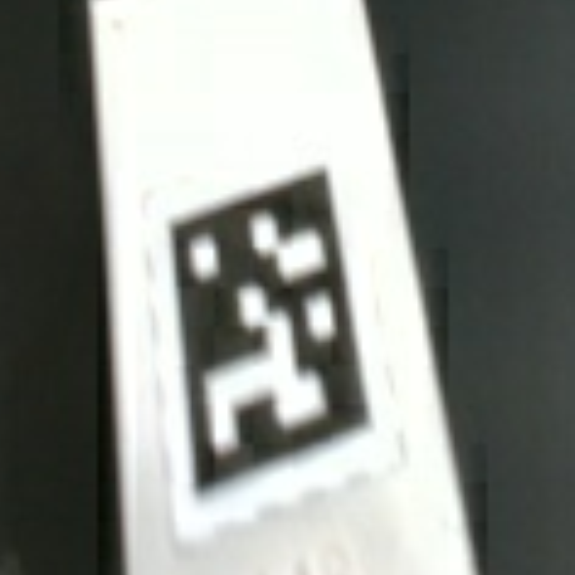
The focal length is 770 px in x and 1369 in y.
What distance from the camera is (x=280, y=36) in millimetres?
102

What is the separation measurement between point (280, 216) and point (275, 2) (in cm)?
1.9

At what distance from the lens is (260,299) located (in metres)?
0.09

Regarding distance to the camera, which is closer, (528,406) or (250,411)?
(250,411)

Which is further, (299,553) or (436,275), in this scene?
(436,275)

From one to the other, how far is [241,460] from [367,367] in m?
0.02

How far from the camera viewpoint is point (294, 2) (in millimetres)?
104

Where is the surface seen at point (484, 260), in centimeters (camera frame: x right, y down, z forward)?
(3.3, -0.3, 12.9)

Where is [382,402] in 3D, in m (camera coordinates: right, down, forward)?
(0.011, 0.007, 0.088)

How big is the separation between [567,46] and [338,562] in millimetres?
83

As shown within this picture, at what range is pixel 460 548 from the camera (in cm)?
8.4

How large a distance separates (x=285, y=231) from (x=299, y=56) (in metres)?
0.01

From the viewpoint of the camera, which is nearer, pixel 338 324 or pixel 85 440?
pixel 338 324

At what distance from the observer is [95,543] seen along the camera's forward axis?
11.9 cm

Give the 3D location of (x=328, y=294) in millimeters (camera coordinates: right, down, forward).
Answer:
(5, 0, 92)

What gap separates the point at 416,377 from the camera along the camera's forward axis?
0.09 metres

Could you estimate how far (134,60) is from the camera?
0.336 feet

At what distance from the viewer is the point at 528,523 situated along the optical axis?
11.6cm

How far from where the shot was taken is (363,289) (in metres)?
0.09

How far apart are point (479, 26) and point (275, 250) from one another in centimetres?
6.6

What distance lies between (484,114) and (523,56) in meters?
0.01
